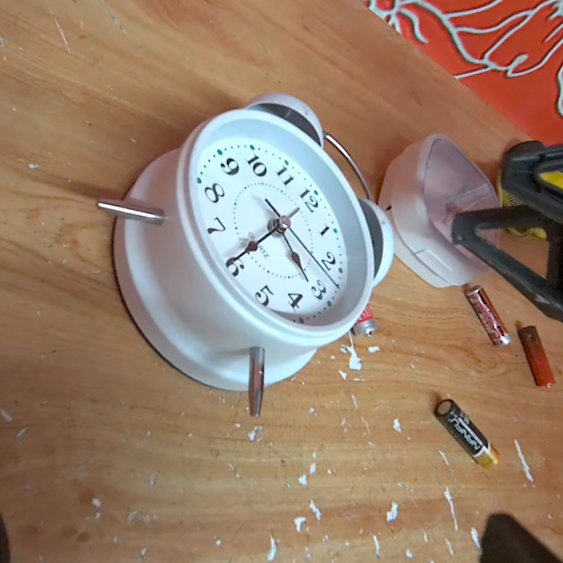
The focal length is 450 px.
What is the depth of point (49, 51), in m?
0.215
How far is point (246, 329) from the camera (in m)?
0.169
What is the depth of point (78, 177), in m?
0.201
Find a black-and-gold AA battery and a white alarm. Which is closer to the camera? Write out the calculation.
Black-and-gold AA battery: pixel (468, 435), depth ≈ 28.2 cm
White alarm: pixel (249, 265), depth ≈ 18.2 cm
Depths: 18.2 < 28.2
Closer: white alarm
